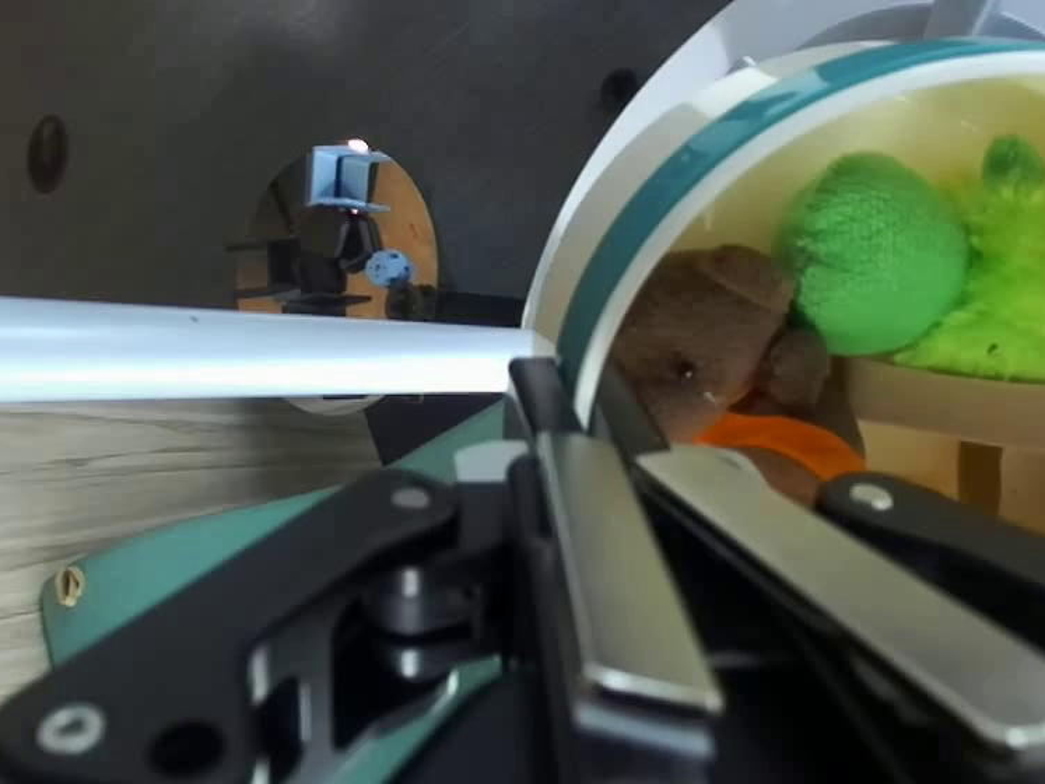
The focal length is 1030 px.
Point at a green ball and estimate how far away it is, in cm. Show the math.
Position in the image: (873, 247)
Opposite edges: (808, 186), (933, 323)
Apparent size = sqrt((933 - 808)**2 + (323 - 186)**2) = 185 px
Real size ~ 3.1 cm
Distance from the camera = focal length * real size / apparent size = 1030 * 3.1 / 185 = 17.3 cm
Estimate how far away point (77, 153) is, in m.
2.891
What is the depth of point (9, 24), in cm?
317.2
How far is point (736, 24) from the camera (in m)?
0.405
